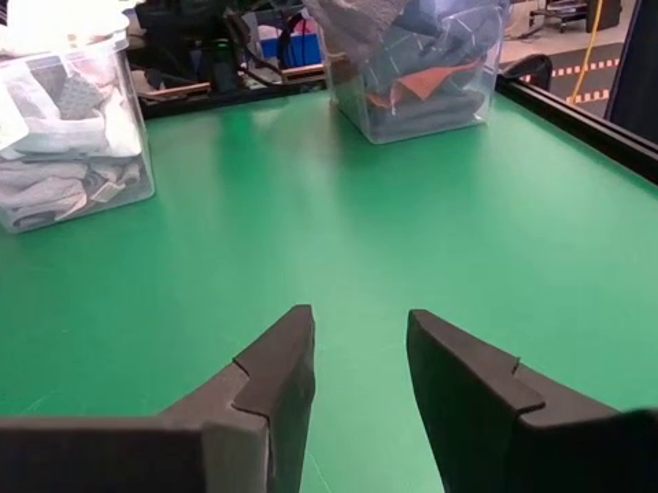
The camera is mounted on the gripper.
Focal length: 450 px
Is it the case that the point at <259, 138> lies farther from the camera than the point at <214, 382>? Return a boolean. True
Out of the point at <272, 102> and the point at <362, 262>, which is closer in? point at <362, 262>
Report the depth value at the point at <3, 86>. Report lengths in millimetres. Number only. 336
What distance separates the point at <644, 74> from the camera (millimetres)? Number only. 1719
